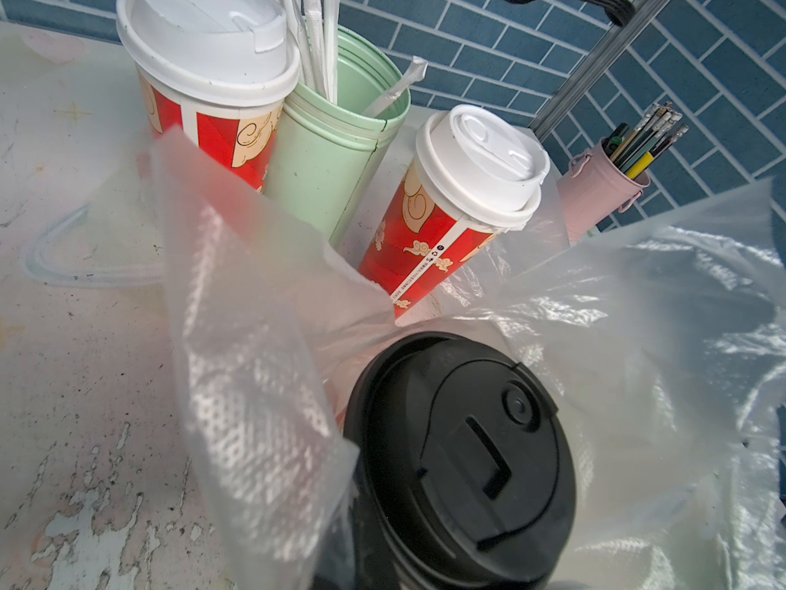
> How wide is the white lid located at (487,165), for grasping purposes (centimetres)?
8.9 cm
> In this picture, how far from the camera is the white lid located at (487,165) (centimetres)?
20.3 cm
